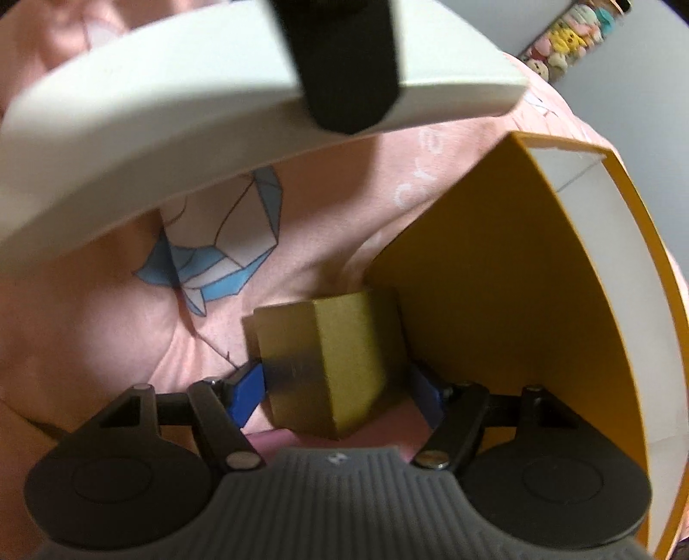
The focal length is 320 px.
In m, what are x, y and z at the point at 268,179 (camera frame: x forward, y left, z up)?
(0.125, 0.029, 0.045)

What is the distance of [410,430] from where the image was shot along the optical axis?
0.143 m

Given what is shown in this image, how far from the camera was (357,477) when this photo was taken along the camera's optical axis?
51 mm

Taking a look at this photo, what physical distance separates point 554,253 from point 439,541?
0.268 ft

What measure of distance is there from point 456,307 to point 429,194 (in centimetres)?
7.7

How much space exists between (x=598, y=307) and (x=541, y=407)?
0.033 metres

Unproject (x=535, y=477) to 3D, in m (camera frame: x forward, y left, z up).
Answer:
(0.045, -0.037, -0.036)

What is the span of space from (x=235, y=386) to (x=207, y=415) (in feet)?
0.096

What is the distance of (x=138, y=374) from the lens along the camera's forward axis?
0.365ft

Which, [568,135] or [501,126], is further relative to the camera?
[568,135]

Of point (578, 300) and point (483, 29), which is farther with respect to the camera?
point (483, 29)

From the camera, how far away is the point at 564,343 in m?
0.083

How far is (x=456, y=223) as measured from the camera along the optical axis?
0.358 ft

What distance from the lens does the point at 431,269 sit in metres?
0.126

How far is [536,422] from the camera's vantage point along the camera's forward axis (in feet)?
0.208

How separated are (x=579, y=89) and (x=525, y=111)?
1830 millimetres

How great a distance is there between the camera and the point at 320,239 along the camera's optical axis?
0.148 metres

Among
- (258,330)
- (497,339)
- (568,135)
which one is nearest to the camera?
(497,339)

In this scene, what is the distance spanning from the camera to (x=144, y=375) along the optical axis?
115mm

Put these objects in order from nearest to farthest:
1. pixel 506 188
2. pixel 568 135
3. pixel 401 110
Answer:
pixel 401 110
pixel 506 188
pixel 568 135

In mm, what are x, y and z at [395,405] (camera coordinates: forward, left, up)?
(138, -25, -52)

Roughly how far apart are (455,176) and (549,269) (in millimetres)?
115

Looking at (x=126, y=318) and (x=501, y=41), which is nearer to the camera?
(x=126, y=318)
